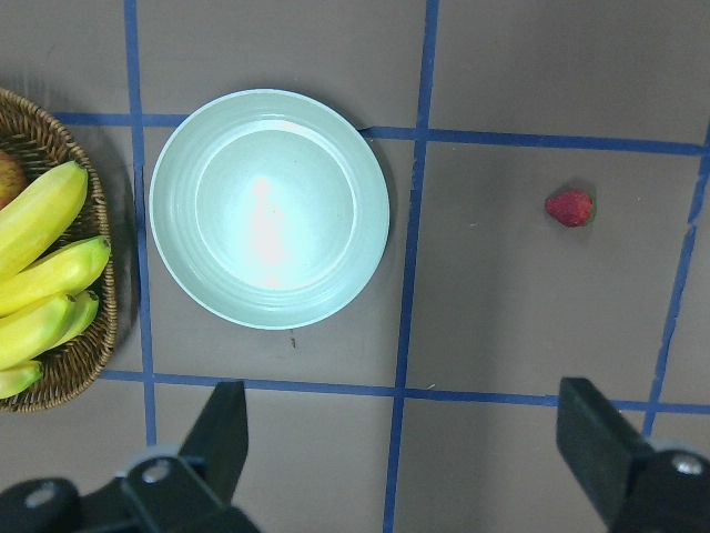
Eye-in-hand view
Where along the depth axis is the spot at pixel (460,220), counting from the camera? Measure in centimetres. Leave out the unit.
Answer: 44.8
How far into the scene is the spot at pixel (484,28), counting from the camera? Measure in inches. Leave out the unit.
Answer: 16.1
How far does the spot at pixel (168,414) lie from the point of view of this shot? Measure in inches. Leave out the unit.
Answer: 19.8
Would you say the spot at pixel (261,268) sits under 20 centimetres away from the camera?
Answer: no
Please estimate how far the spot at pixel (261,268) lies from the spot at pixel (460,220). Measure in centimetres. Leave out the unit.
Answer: 17.8
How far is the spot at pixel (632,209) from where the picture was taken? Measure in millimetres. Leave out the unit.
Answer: 443
